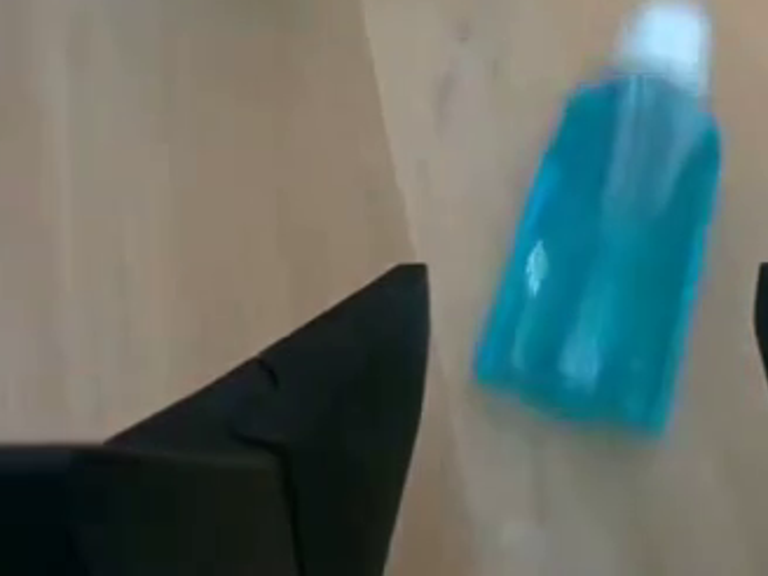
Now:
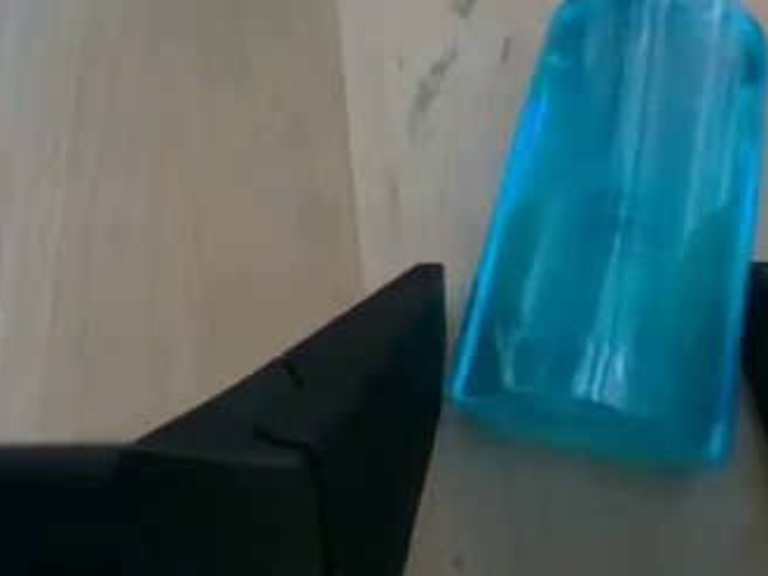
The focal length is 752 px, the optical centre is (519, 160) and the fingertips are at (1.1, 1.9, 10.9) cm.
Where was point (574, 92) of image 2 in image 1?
[574, 170]
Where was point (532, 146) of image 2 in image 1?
[541, 195]
